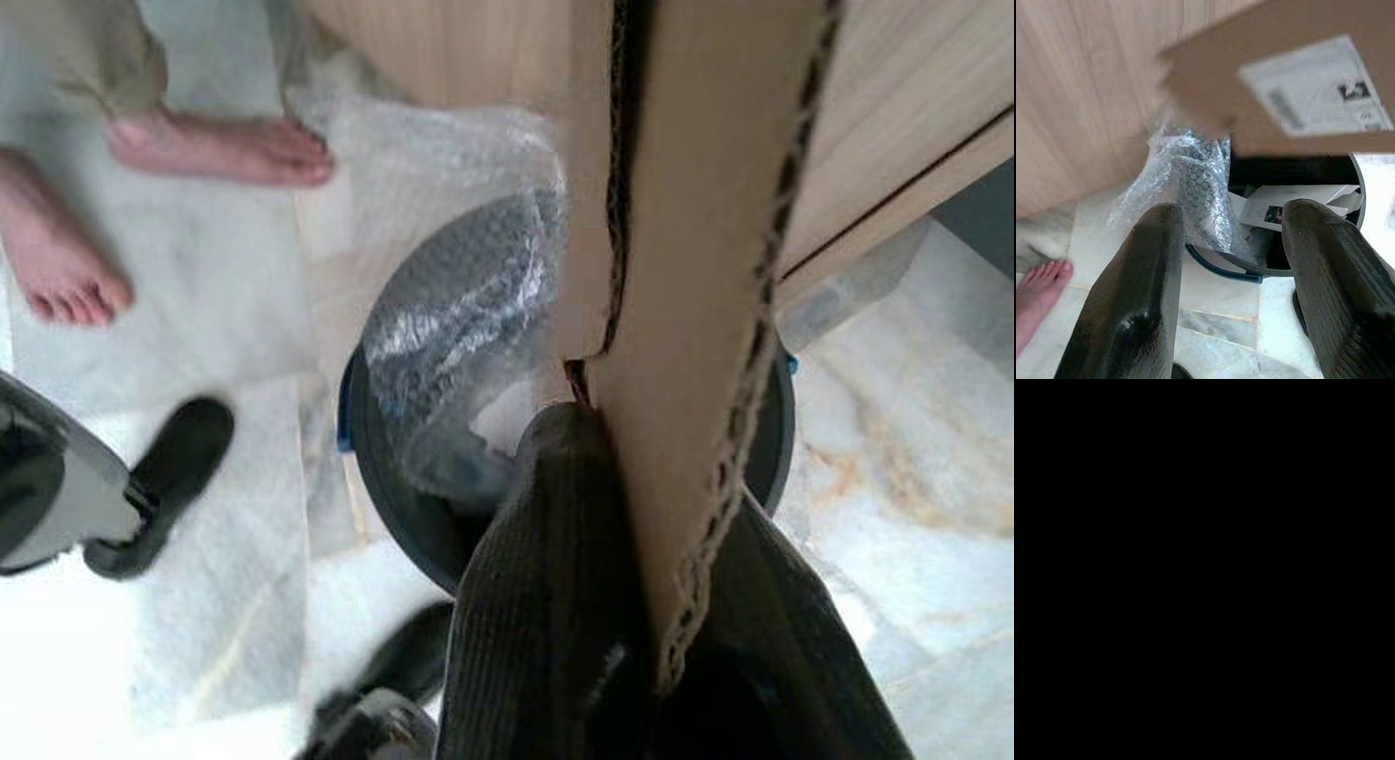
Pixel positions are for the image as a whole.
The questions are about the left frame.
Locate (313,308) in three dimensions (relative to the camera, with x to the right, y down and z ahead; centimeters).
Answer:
(-21.1, -7.4, 69.5)

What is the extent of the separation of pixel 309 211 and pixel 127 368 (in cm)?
25.5

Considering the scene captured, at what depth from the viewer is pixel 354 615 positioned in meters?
0.634

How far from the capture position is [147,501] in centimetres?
60.0

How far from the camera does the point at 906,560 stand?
67.7 cm

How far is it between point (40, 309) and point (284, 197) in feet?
0.908

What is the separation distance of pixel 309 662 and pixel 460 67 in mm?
565

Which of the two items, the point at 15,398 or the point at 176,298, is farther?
the point at 176,298

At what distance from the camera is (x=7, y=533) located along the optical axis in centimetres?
37.8

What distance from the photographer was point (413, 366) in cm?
42.8

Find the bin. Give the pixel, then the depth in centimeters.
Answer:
[373,475], 41.0 centimeters

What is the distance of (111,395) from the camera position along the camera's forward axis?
2.184 ft

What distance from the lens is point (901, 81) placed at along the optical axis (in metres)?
0.277

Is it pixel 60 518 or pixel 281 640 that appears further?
pixel 281 640

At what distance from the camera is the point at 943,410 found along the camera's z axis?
70.9cm

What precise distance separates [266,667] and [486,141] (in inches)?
20.93

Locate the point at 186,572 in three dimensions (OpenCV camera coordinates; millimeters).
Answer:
(-319, 195, 634)

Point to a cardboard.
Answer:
(697, 284)

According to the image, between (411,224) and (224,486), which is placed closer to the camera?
(411,224)
